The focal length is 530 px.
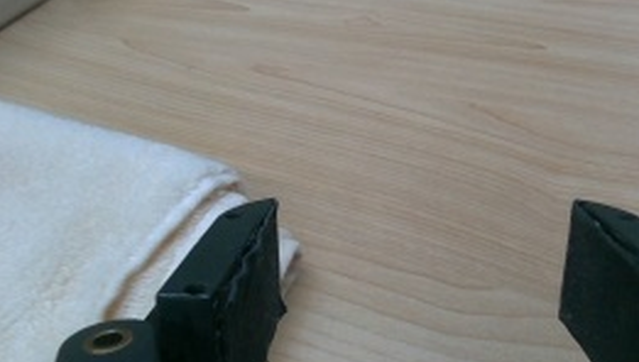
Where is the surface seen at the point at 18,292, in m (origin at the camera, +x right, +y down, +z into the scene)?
(-0.082, 0.031, 0.154)

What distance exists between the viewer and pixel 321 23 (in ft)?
1.024

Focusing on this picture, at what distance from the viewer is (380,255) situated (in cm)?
19.3

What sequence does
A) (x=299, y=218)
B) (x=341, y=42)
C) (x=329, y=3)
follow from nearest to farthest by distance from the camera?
(x=299, y=218), (x=341, y=42), (x=329, y=3)

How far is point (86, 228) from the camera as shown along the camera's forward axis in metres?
0.159

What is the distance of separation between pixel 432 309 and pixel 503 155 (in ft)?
0.266

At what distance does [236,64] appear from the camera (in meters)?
0.293

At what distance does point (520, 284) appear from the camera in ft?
0.575

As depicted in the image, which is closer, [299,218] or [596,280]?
[596,280]

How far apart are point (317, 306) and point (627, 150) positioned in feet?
0.473

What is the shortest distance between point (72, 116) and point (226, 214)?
0.706 ft

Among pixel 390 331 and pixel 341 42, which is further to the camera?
pixel 341 42

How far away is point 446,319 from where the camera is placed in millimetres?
171

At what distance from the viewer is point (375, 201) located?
212 mm

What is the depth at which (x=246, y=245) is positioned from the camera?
0.279ft

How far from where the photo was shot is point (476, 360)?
15.9cm

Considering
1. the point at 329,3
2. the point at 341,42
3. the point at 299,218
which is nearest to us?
the point at 299,218

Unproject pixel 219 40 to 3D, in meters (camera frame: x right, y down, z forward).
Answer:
(-0.056, -0.080, 0.313)

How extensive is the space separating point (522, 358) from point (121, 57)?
26.4 cm

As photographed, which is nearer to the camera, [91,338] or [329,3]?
[91,338]

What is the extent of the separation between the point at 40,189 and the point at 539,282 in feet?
0.535

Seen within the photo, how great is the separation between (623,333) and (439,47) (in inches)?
8.88

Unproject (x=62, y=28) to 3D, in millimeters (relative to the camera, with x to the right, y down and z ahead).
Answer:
(-156, -93, 347)
